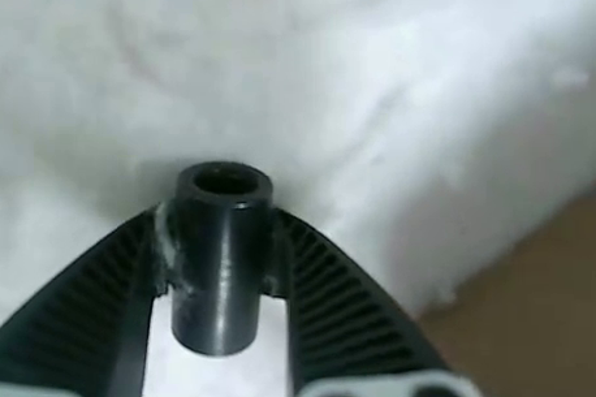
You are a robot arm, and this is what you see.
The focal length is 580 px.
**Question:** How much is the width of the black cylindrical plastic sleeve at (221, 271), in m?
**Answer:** About 0.019 metres, judging by the image.

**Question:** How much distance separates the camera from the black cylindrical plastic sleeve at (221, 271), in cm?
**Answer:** 11.8 centimetres.

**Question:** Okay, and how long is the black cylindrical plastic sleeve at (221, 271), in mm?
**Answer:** About 41 millimetres.

